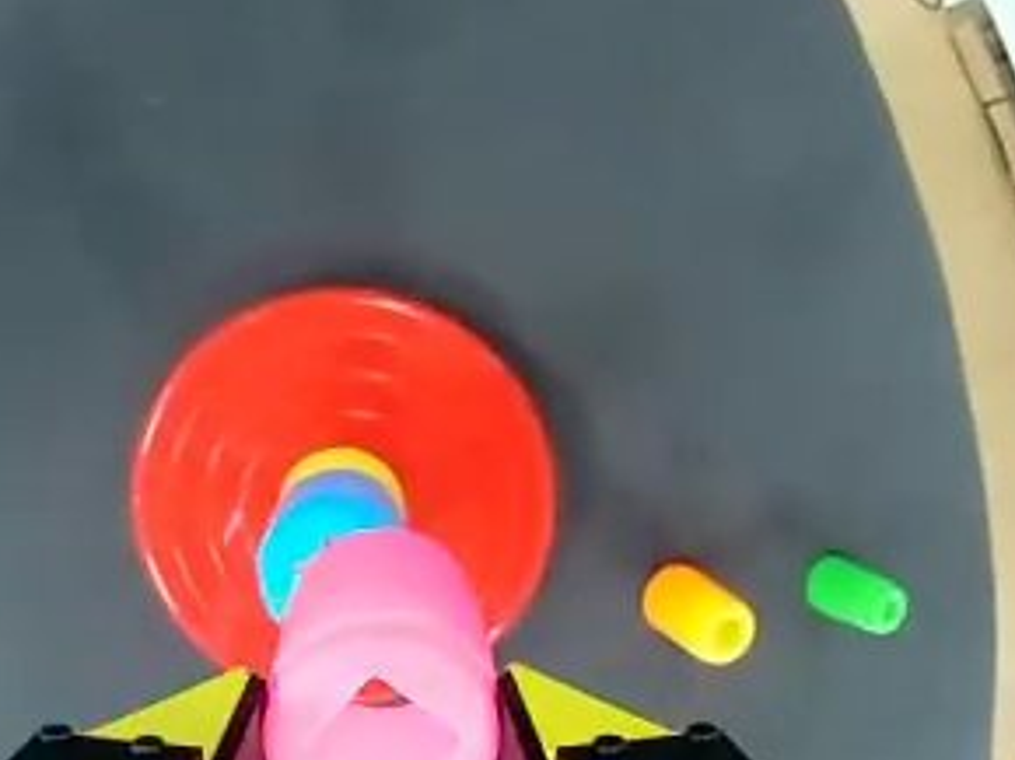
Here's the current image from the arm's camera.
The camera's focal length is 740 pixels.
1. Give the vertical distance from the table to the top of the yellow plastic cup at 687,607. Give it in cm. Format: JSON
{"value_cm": 5.1}
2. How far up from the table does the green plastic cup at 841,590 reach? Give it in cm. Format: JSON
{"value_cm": 5.0}
